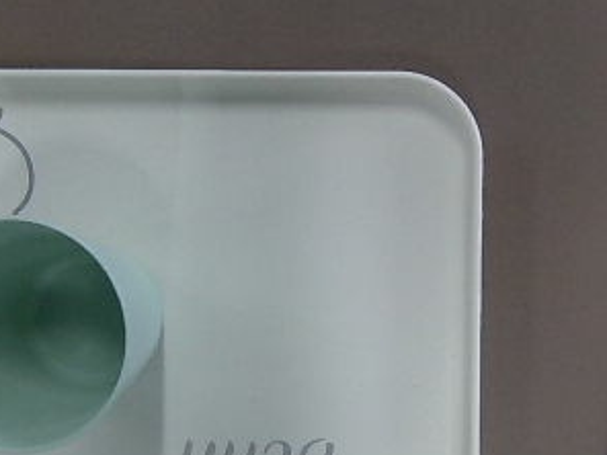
How far away from the viewer does the point at x=392, y=384 sit? Measure in metres. Answer in a sentence.
The distance between the lens and the point at x=392, y=384 is 0.381 m.
What's the range from the camera to the tray at x=339, y=193? Measure in metres. Answer in a sentence.
From the viewpoint of this photo, the tray at x=339, y=193 is 0.385 m away.
If I'm looking through this camera, how far away is the point at x=593, y=398? Measure in metres. Answer in a sentence.
Relative to the camera, the point at x=593, y=398 sits at a depth of 0.375 m.
